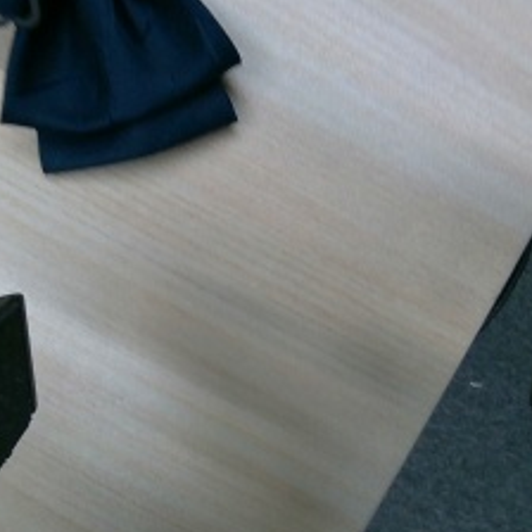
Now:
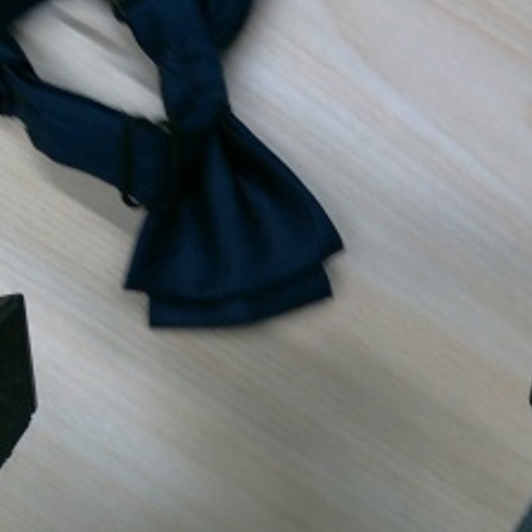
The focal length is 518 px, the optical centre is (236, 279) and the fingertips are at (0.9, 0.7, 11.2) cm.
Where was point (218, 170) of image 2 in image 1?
out of view
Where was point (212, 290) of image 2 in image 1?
[98, 121]
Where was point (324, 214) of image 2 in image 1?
[211, 19]
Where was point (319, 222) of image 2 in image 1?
[206, 29]
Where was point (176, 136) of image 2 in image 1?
out of view
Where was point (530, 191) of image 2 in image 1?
out of view
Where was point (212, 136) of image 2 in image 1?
out of view
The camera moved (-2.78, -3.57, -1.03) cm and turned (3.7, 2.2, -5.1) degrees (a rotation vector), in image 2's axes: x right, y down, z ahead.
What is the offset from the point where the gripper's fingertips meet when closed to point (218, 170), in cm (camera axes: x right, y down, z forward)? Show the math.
In image 1: out of view, so can't triangulate
Depth ≈ 13.5 cm
Right of the camera = (x − centre x) × depth ÷ focal length = (218 − 236) × 13.5 ÷ 518 = -0.5 cm
Down from the camera = (y − centre y) × depth ÷ focal length = (170 − 279) × 13.5 ÷ 518 = -2.8 cm
From the fingertips = (right, down, depth) − fingertips = (-0.5, -2.8, 13.5) − (0.9, 0.7, 11.2) = (-1.4, -3.5, 2.3) cm
Between the fingers? no
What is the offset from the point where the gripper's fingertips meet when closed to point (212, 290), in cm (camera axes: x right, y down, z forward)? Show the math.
In image 1: (98, 121)
Lens distortion: small
Without the rotation = (98, 121) rotated by (-3.7, -2.2, 5.1) degrees = (92, 143)
Shift in y = 143 − 290 = -147 px
Pixels from centre = 143 − 279 = -136 px
Depth = (focal length × move down − pixels from centre × move ahead) ÷ shift = (518 × (-3.57) − (-136) × (-1.03)) ÷ (-147) = (-1849.26 − 140.08) ÷ (-147) = -1989.34 ÷ (-147) = 13.5 cm
Right of the camera = (x − centre x) × depth ÷ focal length = (212 − 236) × 13.5 ÷ 518 = -0.6 cm
Down from the camera = (y − centre y) × depth ÷ focal length = (290 − 279) × 13.5 ÷ 518 = 0.3 cm
From the fingertips = (right, down, depth) − fingertips = (-0.6, 0.3, 13.5) − (0.9, 0.7, 11.2) = (-1.5, -0.4, 2.3) cm
Between the fingers? no
